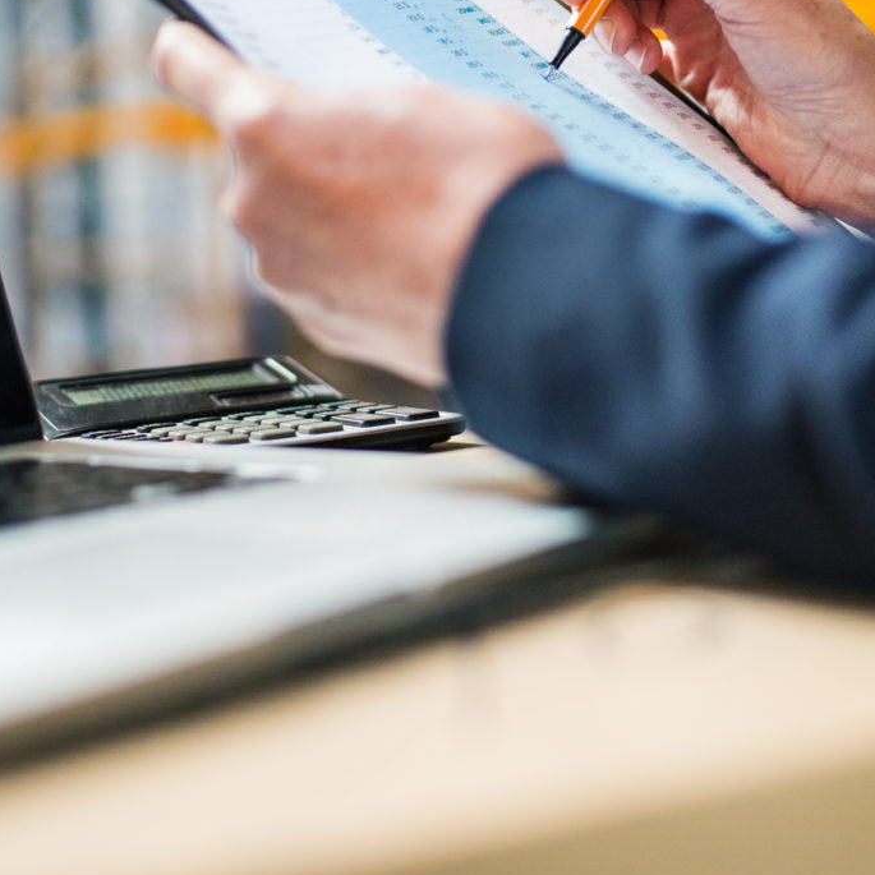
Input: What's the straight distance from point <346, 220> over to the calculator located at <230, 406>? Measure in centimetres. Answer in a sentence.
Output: The straight-line distance between point <346, 220> and the calculator located at <230, 406> is 23.4 centimetres.
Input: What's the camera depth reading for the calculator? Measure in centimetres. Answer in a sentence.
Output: The range from the camera to the calculator is 72.4 centimetres.
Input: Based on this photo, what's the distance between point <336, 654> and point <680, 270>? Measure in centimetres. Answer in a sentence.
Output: A string stretched from point <336, 654> to point <680, 270> would measure 12.0 centimetres.
